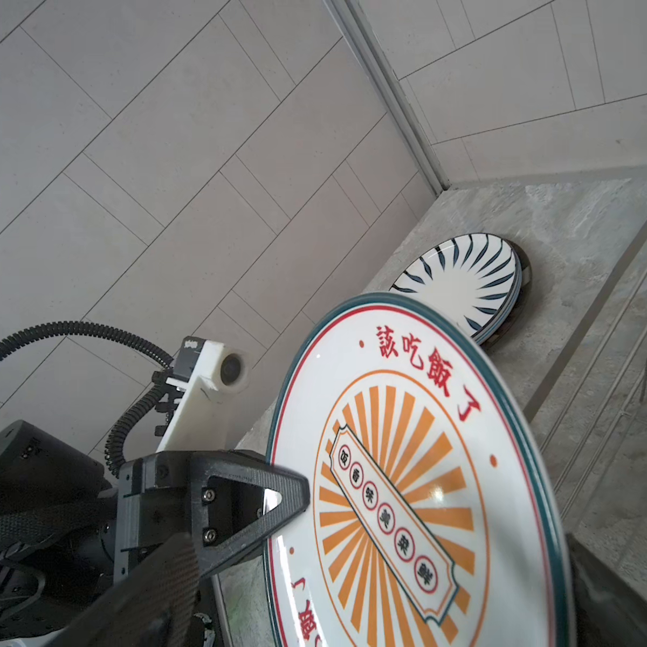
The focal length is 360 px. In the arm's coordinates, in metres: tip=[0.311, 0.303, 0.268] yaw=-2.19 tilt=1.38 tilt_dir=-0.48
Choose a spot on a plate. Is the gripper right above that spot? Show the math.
Plate: pixel (422, 553)
Where the gripper would land: (440, 608)
Error right in the image ~ -0.003 m
Error up in the image ~ 0.016 m
Image right, in the arm's axes = (cos(yaw), sin(yaw)) = (cos(-2.19), sin(-2.19)) = (-0.580, -0.814)
Image up, in the arm's axes = (-sin(yaw), cos(yaw)) = (0.814, -0.580)
Move = error right * image right + error up * image up = -0.003 * (-0.580, -0.814) + 0.016 * (0.814, -0.580) = (0.015, -0.007) m
Target = tip + move = (0.311, 0.303) + (0.015, -0.007) = (0.326, 0.296) m
Length of the move = sqrt(0.015**2 + (-0.007)**2) = 0.017 m
Lined up (within 0.02 m)? 0.017 < 0.02, so yes
